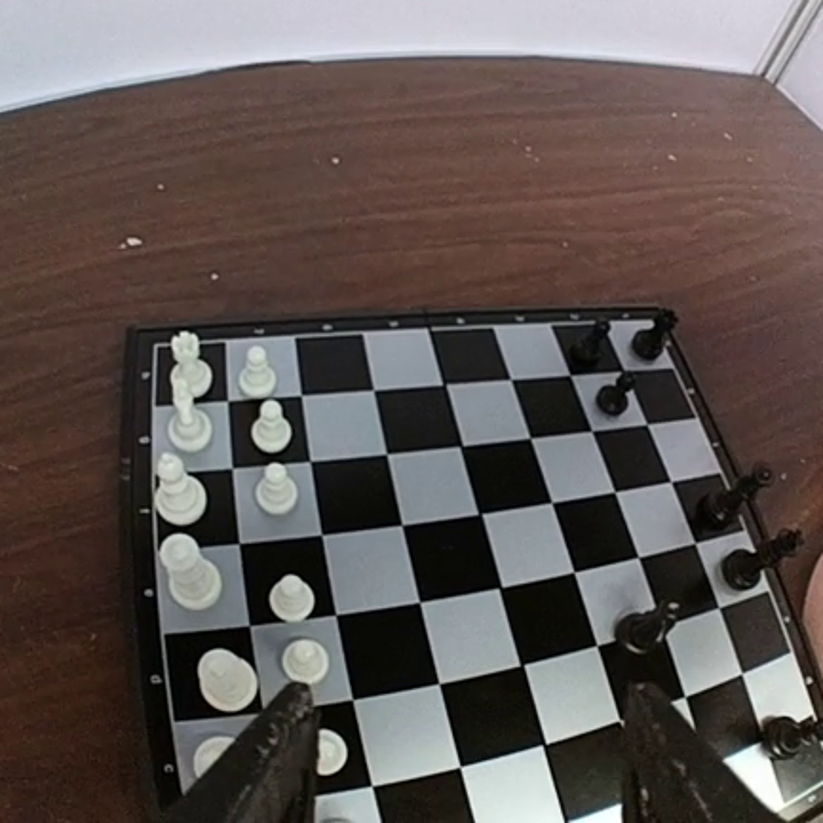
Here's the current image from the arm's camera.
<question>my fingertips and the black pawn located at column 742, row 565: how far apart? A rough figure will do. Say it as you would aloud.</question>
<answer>two hundred six millimetres</answer>
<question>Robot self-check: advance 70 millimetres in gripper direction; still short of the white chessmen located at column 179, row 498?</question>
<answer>yep</answer>
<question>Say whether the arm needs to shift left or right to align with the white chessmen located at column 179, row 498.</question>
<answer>left</answer>
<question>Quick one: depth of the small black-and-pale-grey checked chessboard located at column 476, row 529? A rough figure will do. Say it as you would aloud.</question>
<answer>two hundred fifty millimetres</answer>
